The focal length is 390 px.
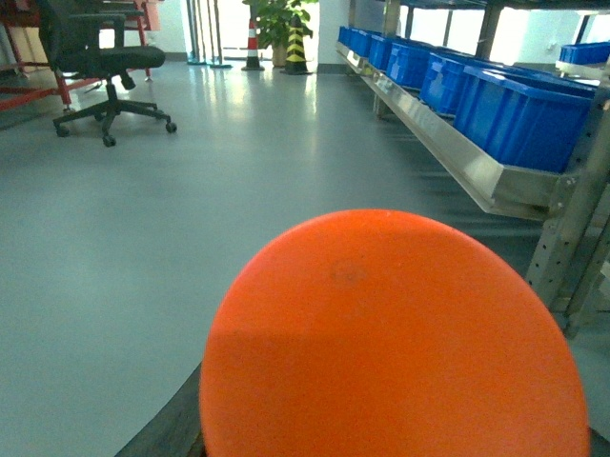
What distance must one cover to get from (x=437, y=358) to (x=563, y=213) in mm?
875

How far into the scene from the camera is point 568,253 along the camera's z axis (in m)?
0.831

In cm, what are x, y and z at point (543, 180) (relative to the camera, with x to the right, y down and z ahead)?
(48.9, -12.0, 80.1)

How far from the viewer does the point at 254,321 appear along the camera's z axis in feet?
0.243

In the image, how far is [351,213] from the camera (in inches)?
3.31

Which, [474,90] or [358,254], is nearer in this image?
[358,254]

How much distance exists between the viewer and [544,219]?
851mm

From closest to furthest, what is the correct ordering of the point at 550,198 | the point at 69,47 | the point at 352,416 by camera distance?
the point at 352,416
the point at 550,198
the point at 69,47

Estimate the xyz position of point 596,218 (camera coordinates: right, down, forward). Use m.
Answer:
(0.653, -0.043, 0.870)

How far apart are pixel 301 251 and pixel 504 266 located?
1.65 inches

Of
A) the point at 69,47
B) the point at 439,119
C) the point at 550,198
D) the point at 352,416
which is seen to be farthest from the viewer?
the point at 69,47

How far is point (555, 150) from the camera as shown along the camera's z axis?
80.5 cm

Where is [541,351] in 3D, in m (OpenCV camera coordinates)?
(0.042, 0.021, 0.069)

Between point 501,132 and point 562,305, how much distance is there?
45.0 centimetres

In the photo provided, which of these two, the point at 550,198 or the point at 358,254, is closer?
the point at 358,254

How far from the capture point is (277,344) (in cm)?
7.1

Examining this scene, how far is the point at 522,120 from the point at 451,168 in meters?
0.250

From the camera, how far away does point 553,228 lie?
2.676 feet

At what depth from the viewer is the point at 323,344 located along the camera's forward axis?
69 mm

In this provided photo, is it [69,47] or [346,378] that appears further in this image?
[69,47]

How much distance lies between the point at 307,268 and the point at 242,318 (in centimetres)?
1.6

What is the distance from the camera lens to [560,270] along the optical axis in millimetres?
854

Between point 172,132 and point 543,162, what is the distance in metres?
1.973
